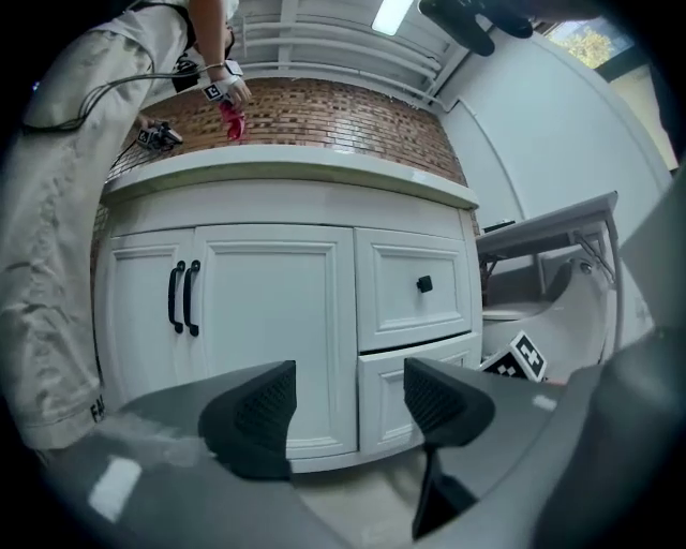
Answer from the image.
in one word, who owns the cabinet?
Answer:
unknown
what is distance of the countertop at (288, 163) to the camera
Give it in cm.
Answer:
23.5
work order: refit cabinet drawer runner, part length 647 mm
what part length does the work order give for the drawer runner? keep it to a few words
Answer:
647 mm
camera to the spot at (406, 309) longer than camera to the spot at (249, 306)? (yes/no)
Answer:
Yes.
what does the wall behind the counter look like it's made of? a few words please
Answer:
looks like brick
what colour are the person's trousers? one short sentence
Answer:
they're a pale beige or off-white.
